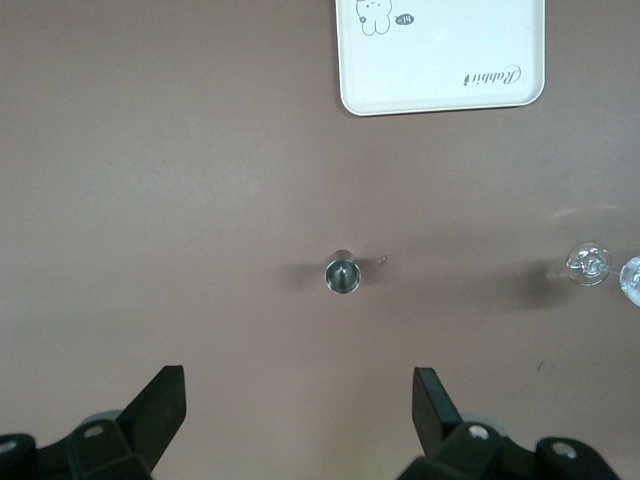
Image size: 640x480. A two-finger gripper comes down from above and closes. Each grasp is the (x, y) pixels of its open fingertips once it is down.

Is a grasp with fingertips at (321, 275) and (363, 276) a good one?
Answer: Yes

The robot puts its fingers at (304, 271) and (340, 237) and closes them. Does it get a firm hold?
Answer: No

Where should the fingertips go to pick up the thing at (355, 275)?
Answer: [[319, 274], [366, 270]]

